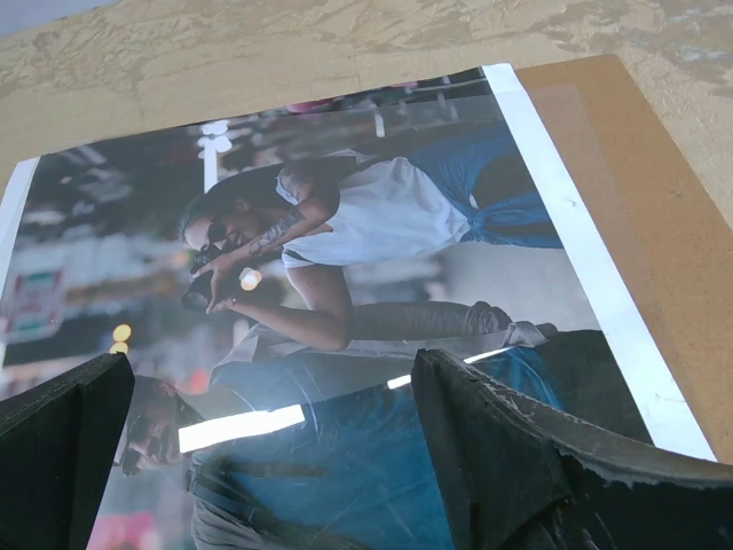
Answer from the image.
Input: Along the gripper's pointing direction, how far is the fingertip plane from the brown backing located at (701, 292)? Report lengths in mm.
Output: about 44 mm
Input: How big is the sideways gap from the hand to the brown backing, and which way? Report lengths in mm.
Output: 166 mm right
